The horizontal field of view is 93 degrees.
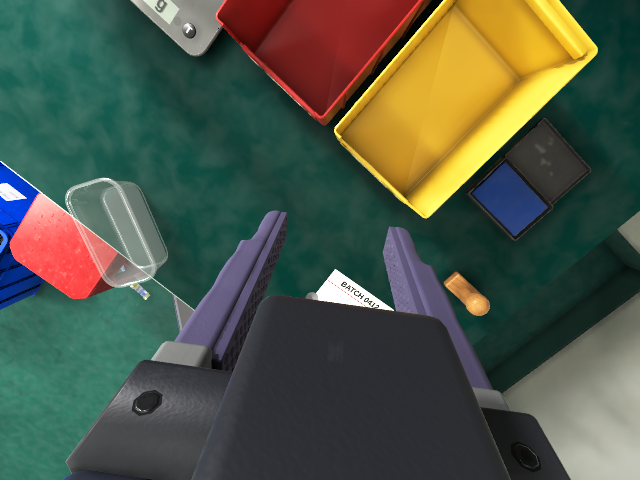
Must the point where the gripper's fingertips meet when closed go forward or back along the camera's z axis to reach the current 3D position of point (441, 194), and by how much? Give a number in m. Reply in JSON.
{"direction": "forward", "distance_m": 0.197}

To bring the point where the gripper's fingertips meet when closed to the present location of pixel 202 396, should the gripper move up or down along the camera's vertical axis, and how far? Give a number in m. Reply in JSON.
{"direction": "down", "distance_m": 0.033}

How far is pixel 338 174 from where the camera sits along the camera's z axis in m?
0.469

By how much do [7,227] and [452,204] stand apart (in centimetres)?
134.9

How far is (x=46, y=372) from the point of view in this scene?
4.996 ft

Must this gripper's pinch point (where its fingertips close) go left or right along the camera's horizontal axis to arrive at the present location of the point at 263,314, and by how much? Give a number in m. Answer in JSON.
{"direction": "left", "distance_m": 0.018}

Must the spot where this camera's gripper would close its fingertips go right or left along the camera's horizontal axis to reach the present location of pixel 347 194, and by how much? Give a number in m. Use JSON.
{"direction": "right", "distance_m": 0.034}

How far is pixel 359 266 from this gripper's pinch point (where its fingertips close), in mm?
347

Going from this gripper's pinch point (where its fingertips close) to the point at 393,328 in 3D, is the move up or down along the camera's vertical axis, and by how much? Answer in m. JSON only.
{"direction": "down", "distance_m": 0.018}

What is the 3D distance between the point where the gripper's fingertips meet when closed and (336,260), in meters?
0.340

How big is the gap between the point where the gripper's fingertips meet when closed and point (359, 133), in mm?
322

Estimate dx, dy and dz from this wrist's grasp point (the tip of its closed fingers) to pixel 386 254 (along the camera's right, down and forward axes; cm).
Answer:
(2.6, 1.2, -1.1)

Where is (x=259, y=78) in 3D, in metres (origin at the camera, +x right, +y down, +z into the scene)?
(-0.087, -0.233, 0.437)

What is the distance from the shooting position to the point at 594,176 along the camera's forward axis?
0.453 metres

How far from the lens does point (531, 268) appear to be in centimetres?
49.5

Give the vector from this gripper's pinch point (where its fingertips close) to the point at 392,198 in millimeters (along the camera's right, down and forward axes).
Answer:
(105, -61, 306)

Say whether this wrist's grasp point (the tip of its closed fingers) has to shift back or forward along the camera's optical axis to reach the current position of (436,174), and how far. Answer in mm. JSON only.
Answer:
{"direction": "forward", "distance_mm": 260}

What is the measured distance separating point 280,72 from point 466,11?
256mm

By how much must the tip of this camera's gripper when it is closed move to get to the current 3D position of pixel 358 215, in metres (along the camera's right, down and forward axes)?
(0.053, -0.035, 0.316)

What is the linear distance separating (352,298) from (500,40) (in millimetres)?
420
